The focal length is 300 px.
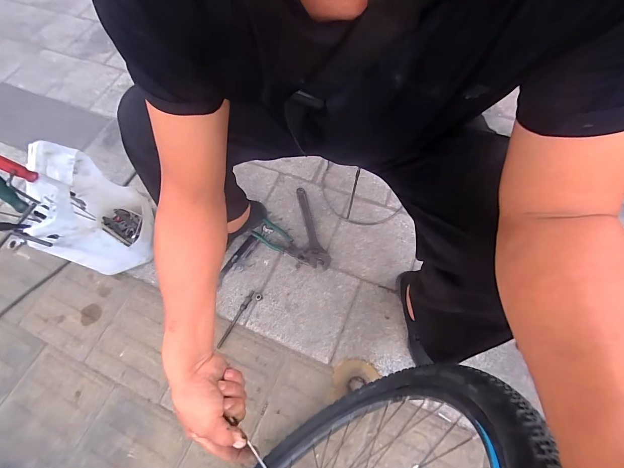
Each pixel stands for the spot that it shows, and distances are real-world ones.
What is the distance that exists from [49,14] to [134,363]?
64.71 inches

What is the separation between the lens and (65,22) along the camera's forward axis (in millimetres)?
1321

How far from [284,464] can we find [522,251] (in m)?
0.629

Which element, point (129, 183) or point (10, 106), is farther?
point (10, 106)

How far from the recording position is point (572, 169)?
0.783 feet

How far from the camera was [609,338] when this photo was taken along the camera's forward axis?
200 millimetres

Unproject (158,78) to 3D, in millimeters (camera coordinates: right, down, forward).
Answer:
(-140, -141, 269)

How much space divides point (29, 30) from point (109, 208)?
1197 millimetres

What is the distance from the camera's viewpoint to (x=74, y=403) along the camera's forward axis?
750 millimetres

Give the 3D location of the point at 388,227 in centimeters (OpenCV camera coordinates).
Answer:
(23.3, -1.9, 90.4)

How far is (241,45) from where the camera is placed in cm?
24.2

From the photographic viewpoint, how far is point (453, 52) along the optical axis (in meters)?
0.216

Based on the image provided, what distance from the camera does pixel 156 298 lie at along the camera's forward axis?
0.844m

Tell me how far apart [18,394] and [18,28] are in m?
1.652

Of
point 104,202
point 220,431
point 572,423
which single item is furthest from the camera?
point 104,202

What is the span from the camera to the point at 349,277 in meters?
0.847

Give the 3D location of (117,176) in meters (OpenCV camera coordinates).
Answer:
(-0.689, -0.202, 1.043)

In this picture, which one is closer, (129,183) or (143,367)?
(143,367)

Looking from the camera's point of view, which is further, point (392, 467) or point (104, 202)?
point (104, 202)

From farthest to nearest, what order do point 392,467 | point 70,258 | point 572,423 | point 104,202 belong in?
point 104,202 → point 70,258 → point 392,467 → point 572,423

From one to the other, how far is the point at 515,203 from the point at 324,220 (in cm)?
66.4

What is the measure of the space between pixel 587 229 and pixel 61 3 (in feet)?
6.595

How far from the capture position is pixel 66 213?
621 millimetres
